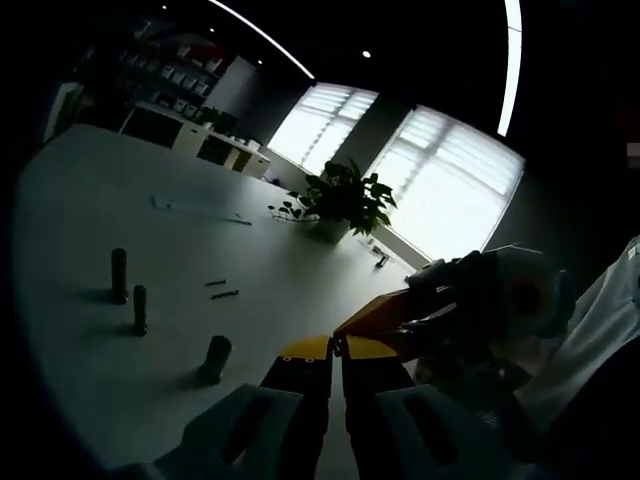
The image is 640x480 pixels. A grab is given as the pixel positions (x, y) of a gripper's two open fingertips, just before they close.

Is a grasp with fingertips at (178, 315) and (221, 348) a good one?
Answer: No

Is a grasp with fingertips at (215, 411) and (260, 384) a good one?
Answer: No

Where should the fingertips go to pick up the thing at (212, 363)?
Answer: [[191, 342], [240, 375]]

